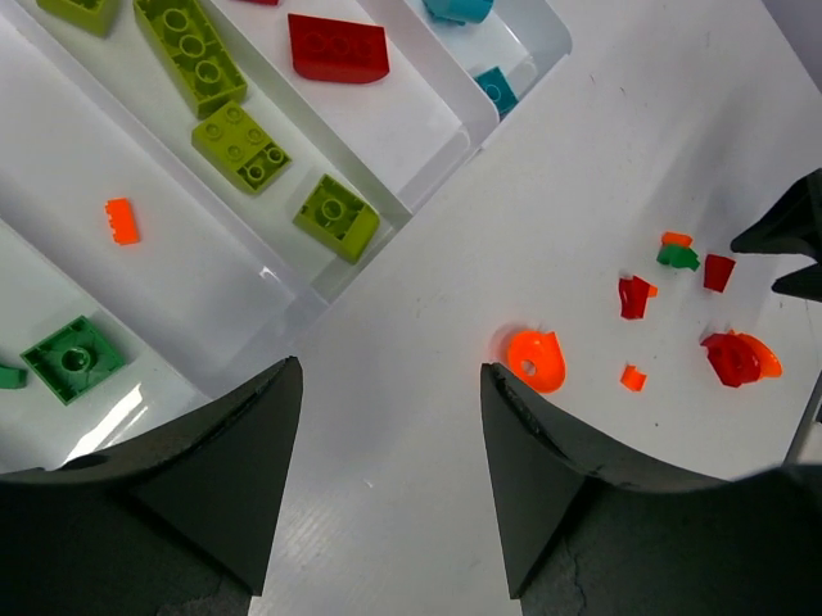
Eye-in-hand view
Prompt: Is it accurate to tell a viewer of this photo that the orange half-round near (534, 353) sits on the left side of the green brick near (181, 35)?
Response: no

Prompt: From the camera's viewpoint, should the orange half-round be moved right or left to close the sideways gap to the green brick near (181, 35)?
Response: left

